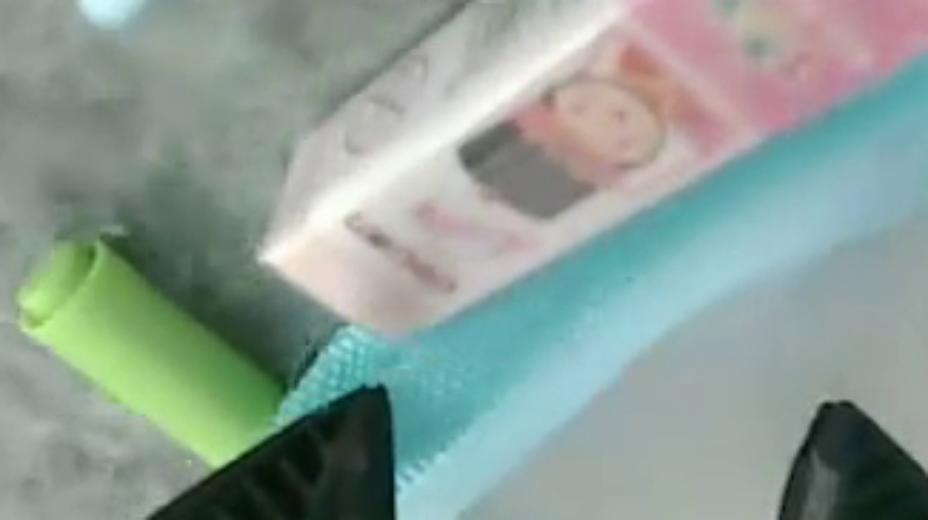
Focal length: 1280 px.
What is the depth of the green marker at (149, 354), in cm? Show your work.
Real size ~ 1.1 cm
Endpoints: (113, 399), (183, 312)
Size in pixels = sqrt((183 - 113)**2 + (399 - 312)**2) = 112 px
Depth = focal length * real size / size in pixels = 1280 * 1.1 / 112 = 12.6 cm
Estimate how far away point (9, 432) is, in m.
0.155
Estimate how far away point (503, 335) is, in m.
0.120
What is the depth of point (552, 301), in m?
0.116
